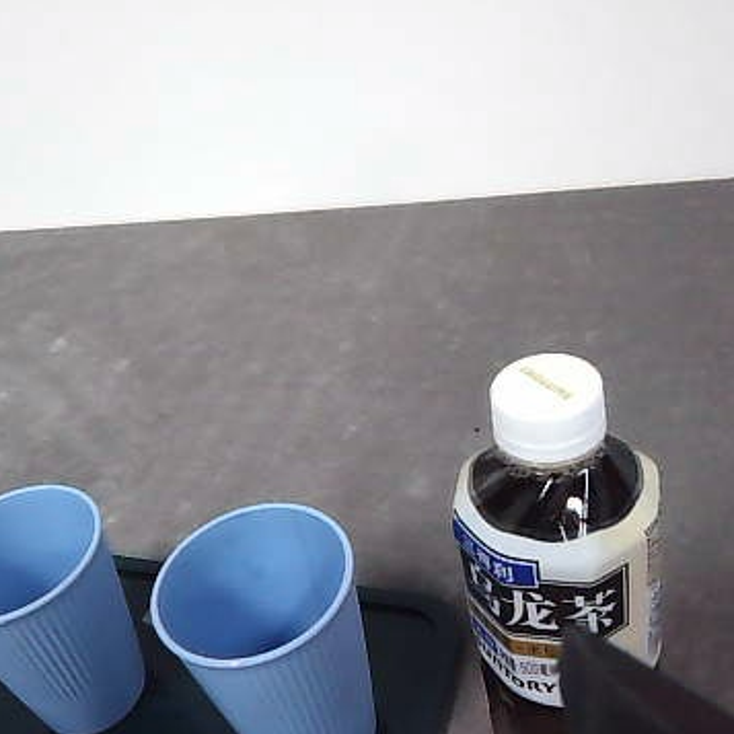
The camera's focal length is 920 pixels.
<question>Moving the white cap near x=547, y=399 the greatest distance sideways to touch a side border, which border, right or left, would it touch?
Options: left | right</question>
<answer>left</answer>
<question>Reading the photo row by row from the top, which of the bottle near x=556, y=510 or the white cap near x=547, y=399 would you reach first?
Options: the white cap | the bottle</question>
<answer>the white cap</answer>
